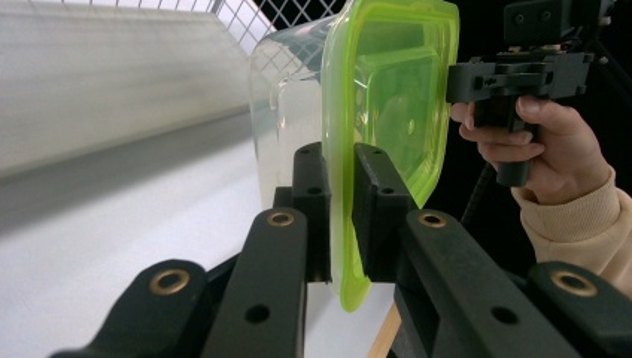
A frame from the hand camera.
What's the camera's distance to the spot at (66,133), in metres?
~0.26 m
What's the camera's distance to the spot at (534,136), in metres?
~0.26 m
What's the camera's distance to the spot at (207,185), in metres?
~0.32 m
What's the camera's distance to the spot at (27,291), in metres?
~0.19 m
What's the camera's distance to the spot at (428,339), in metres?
~0.07 m
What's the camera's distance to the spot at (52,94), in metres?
~0.26 m
